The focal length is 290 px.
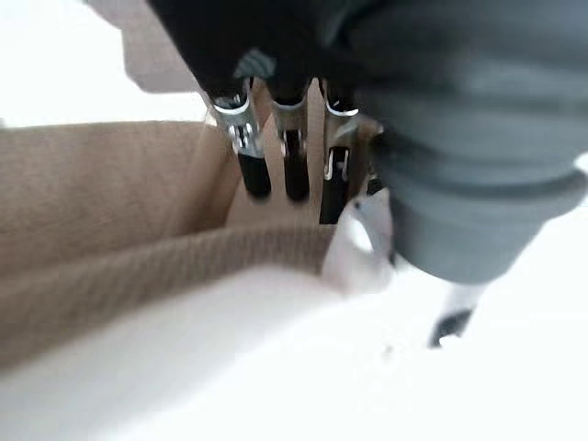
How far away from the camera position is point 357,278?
0.335ft

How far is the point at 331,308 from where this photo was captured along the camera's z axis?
102 mm

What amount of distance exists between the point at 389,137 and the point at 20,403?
11.5 centimetres

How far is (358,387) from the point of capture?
0.406ft

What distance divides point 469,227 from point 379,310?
0.148 ft

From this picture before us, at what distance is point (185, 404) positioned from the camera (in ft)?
0.27

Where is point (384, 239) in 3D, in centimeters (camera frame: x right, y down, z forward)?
(2.9, 0.1, 9.8)

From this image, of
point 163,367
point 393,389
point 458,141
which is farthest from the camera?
point 393,389

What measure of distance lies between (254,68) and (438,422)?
0.22 meters

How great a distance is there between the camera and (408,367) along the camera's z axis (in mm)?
136

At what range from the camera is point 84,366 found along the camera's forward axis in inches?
3.14

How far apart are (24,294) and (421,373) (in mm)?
168

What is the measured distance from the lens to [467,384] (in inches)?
7.51

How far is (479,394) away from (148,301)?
218 mm

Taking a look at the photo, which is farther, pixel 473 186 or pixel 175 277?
pixel 175 277

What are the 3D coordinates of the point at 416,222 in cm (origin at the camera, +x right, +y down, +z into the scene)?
(3.3, -0.4, 8.1)

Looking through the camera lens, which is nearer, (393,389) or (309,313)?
(309,313)

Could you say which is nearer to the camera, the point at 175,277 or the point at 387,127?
the point at 387,127

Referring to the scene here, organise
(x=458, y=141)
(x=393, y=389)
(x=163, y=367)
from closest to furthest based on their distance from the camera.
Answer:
(x=458, y=141)
(x=163, y=367)
(x=393, y=389)

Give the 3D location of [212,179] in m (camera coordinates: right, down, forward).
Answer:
(-0.055, -0.036, 0.178)

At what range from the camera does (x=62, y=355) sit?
0.08 meters

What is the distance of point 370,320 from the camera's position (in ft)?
0.36
